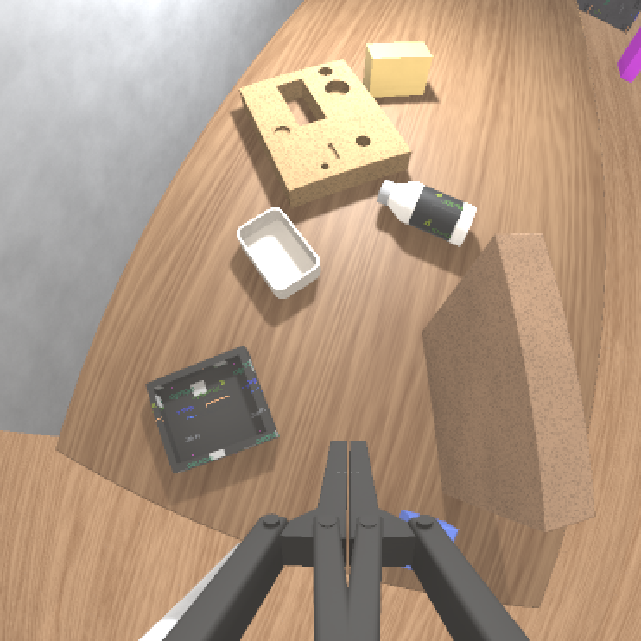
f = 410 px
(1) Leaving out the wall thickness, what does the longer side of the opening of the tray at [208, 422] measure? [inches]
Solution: 4.1 inches.
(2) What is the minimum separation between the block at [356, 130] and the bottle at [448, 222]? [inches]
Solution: 1.0 inches.
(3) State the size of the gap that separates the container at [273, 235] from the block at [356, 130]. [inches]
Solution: 0.8 inches.
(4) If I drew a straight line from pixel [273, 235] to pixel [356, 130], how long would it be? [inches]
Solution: 7.0 inches.
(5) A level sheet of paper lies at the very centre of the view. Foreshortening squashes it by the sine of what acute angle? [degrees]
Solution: 73 deg.
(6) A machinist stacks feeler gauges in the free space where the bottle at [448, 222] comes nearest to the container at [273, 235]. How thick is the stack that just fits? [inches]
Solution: 4.0 inches.
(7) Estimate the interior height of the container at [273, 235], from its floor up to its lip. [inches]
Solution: 1.0 inches.
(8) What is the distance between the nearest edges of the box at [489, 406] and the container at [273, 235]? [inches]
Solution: 5.3 inches.
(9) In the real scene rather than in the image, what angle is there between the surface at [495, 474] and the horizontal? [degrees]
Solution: 90 deg.
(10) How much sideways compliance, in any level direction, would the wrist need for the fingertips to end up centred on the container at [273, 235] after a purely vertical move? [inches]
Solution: 9.1 inches.
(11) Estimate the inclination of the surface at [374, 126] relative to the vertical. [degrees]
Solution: 90 deg.
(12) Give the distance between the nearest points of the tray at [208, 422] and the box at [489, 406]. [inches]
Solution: 6.6 inches.
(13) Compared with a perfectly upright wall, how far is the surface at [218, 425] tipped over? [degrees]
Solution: 90 deg.
